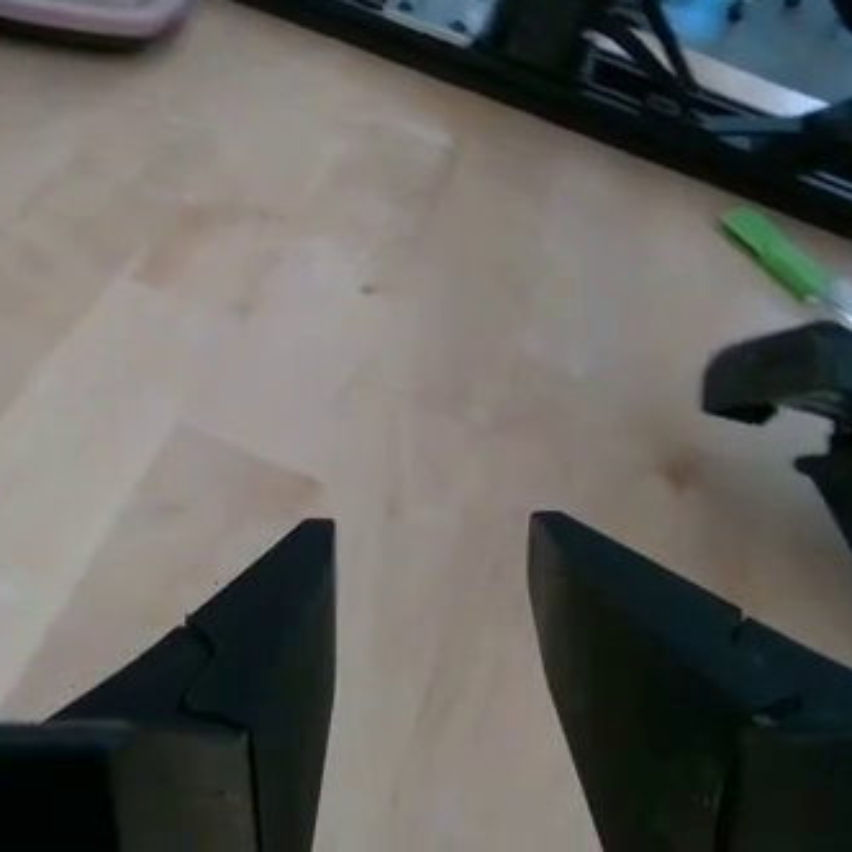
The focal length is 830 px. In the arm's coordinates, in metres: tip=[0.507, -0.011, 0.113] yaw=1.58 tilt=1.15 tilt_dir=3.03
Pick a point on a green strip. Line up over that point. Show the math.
Green strip: pixel (781, 255)
Spot straight below the gripper: (262, 826)
Offset right in the picture ~ 0.229 m
Offset up in the picture ~ 0.270 m
Picture right, in the arm's axes = (cos(yaw), sin(yaw)) = (cos(1.58), sin(1.58)) = (-0.009, 1.000)
Picture up, in the arm's axes = (-sin(yaw), cos(yaw)) = (-1.000, -0.009)
Move = offset right * picture right + offset up * picture up = 0.229 * (-0.009, 1.000) + 0.270 * (-1.000, -0.009) = (-0.272, 0.227) m
New position = tip + move = (0.507, -0.011) + (-0.272, 0.227) = (0.235, 0.216) m
Length of the move = sqrt((-0.272)**2 + 0.227**2) = 0.354 m
Lined up to begin with (within 0.02 m)? 0.354 >= 0.02, so no
